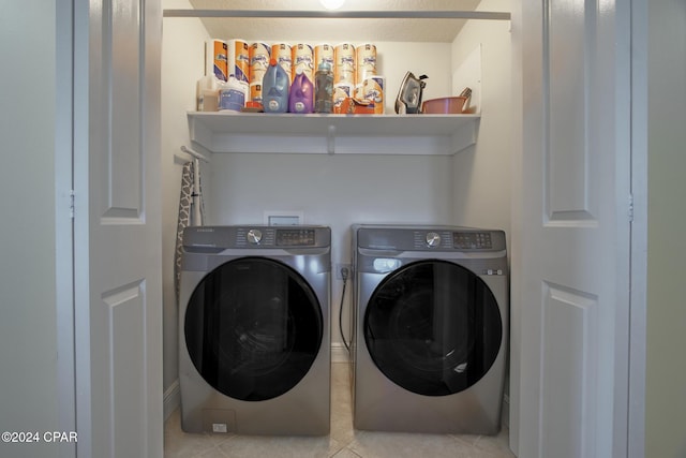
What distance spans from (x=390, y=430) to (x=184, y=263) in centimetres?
113

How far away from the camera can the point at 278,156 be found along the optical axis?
200 cm

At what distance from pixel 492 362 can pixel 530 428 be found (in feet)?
0.89

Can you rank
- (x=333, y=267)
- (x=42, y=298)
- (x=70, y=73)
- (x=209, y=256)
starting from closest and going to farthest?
(x=70, y=73) < (x=42, y=298) < (x=209, y=256) < (x=333, y=267)

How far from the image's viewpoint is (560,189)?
86 cm

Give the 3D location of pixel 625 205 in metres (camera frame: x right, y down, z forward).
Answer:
(0.65, -0.05, 0.68)

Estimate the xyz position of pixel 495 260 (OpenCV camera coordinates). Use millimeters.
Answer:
(644, 131, 1239)

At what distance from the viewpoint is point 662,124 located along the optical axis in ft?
2.37

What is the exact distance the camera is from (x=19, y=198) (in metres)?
0.83

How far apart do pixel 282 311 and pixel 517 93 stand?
126 centimetres

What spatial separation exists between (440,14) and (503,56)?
40 centimetres

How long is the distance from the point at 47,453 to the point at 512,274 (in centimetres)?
161

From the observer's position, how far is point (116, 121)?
0.79 meters

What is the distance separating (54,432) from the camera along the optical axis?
2.75 ft

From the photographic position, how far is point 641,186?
68 centimetres

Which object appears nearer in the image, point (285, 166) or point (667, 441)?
point (667, 441)

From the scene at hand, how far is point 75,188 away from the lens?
2.23 ft

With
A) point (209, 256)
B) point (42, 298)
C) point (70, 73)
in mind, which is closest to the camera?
point (70, 73)

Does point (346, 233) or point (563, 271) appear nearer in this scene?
point (563, 271)

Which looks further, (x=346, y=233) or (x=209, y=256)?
(x=346, y=233)

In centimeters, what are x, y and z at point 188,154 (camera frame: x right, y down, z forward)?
(-84, -40, 160)

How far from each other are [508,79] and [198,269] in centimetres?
161

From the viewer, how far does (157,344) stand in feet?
3.28
